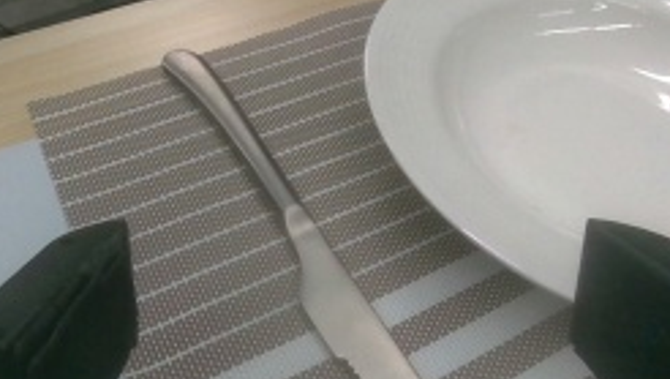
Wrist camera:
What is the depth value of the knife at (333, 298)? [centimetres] Somewhere near 20.5cm.
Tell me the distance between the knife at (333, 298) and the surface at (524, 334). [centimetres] Roughly 6.7cm in a straight line.
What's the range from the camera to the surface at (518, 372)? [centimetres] 19.7cm from the camera.
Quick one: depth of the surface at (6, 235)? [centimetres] 21.0cm.
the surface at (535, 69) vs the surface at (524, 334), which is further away That would be the surface at (535, 69).
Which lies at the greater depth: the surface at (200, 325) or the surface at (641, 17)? That's the surface at (641, 17).
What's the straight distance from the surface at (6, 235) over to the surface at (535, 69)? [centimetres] Close to 23.9cm.
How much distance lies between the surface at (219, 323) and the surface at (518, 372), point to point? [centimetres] Approximately 10.1cm.
